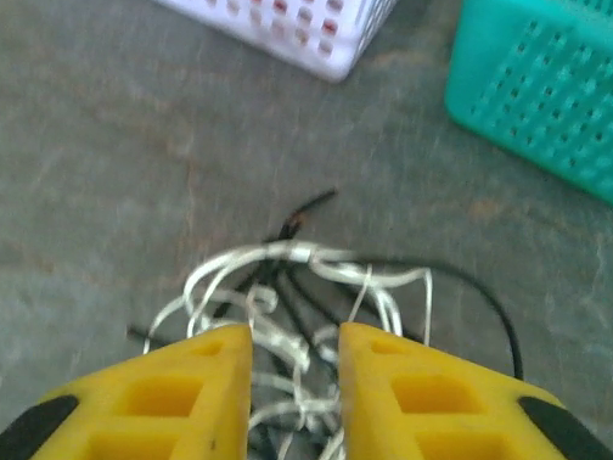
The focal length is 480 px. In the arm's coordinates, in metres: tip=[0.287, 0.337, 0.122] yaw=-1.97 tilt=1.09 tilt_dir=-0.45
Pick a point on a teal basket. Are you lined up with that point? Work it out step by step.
Teal basket: at (564, 68)
Where the gripper would land, going straight down: (269, 425)
Offset right in the image ≈ 0.113 m
Offset up in the image ≈ 0.120 m
Image right, in the arm's axes = (cos(yaw), sin(yaw)) = (cos(-1.97), sin(-1.97)) = (-0.389, -0.921)
Image up, in the arm's axes = (-sin(yaw), cos(yaw)) = (0.921, -0.389)
Move = offset right × image right + offset up × image up = 0.113 × (-0.389, -0.921) + 0.120 × (0.921, -0.389) = (0.067, -0.151) m
New position = tip + move = (0.287, 0.337) + (0.067, -0.151) = (0.354, 0.186) m
Distance to move = √(0.067² + (-0.151)²) = 0.165 m
Lined up (within 0.02 m)? 0.165 ≥ 0.02, so no
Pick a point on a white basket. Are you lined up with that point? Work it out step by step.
White basket: at (310, 1)
Where the gripper would land, going straight down: (269, 425)
Offset right in the image ≈ 0.011 m
Offset up in the image ≈ 0.183 m
Image right, in the arm's axes = (cos(yaw), sin(yaw)) = (cos(-1.97), sin(-1.97)) = (-0.389, -0.921)
Image up, in the arm's axes = (-sin(yaw), cos(yaw)) = (0.921, -0.389)
Move = offset right × image right + offset up × image up = 0.011 × (-0.389, -0.921) + 0.183 × (0.921, -0.389) = (0.164, -0.081) m
New position = tip + move = (0.287, 0.337) + (0.164, -0.081) = (0.451, 0.256) m
Distance to move = √(0.164² + (-0.081)²) = 0.183 m
Lined up (within 0.02 m)? 0.183 ≥ 0.02, so no
